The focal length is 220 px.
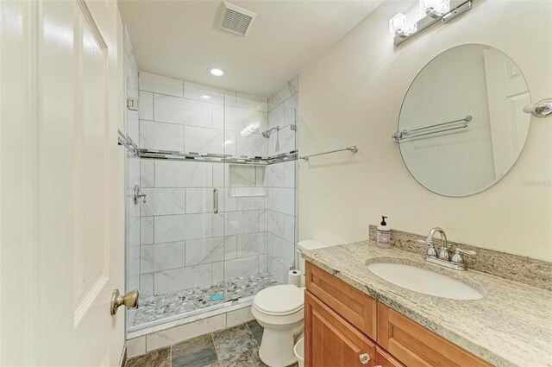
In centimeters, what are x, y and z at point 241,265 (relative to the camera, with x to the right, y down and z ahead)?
(-44, 106, 288)

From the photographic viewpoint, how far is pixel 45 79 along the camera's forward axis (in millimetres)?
310

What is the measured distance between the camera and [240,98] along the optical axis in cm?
282

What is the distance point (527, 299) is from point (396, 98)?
110 centimetres

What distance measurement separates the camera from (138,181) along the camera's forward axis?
2195mm

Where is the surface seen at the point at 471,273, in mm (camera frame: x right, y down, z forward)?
(836, 384, 952)

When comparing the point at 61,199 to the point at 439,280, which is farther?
the point at 439,280

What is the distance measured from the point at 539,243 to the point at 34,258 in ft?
4.65

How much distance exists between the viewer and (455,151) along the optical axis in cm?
110

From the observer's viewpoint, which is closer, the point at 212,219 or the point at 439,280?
the point at 439,280

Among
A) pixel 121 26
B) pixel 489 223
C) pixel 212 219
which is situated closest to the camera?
pixel 489 223

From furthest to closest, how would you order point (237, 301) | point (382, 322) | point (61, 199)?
point (237, 301)
point (382, 322)
point (61, 199)

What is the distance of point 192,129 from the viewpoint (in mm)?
2594

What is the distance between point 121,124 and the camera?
1462mm

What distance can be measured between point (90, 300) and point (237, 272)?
8.30 ft

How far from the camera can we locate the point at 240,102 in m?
2.82

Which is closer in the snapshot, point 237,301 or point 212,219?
point 237,301

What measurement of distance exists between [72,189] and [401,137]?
1467 mm

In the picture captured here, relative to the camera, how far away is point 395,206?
52.7 inches

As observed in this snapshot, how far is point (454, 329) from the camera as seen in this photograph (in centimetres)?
59

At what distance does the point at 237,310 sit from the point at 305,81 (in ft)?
7.49

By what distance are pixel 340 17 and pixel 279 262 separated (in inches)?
96.4

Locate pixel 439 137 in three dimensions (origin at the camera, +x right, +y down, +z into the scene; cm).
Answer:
(86, -24, 117)
